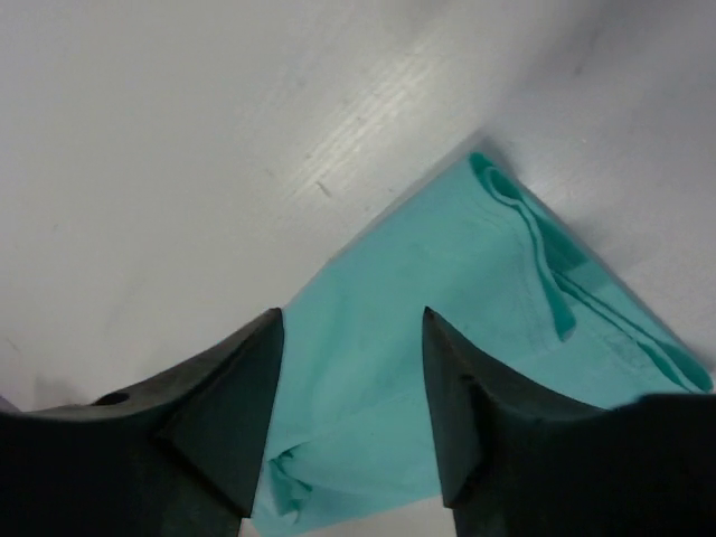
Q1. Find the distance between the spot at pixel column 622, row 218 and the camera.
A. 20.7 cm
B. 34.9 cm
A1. A.

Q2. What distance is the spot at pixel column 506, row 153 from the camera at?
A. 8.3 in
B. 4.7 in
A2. A.

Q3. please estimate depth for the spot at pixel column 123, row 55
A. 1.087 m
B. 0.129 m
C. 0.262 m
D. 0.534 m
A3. C.

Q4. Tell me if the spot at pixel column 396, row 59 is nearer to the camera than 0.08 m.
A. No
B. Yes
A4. A.

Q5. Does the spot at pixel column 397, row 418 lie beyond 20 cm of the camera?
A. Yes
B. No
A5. A.

